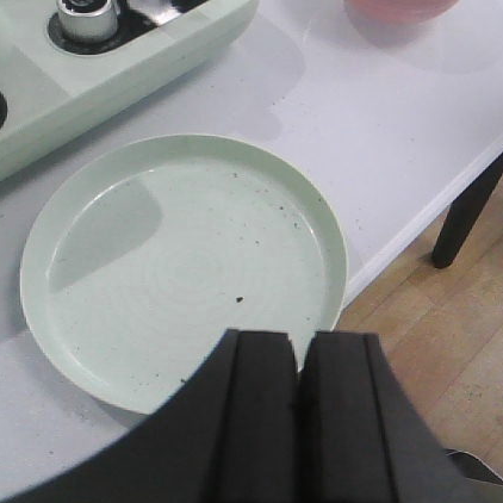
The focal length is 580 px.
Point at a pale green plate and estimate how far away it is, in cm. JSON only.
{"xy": [178, 240], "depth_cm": 36.0}
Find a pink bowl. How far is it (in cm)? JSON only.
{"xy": [392, 1], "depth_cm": 43.6}
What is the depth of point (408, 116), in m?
0.45
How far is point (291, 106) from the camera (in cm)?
43.6
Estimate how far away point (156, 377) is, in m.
0.32
